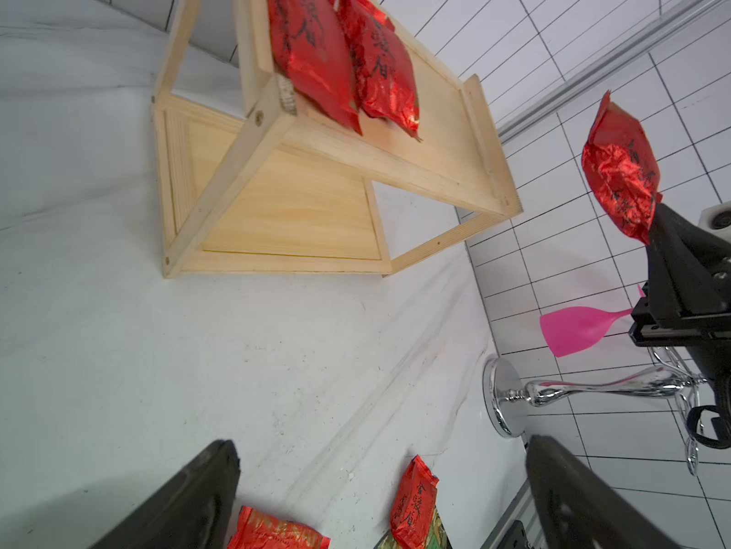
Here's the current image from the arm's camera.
State the distance between the gripper fingertips and the shiny red foil sachet at (378, 52). 20.8 cm
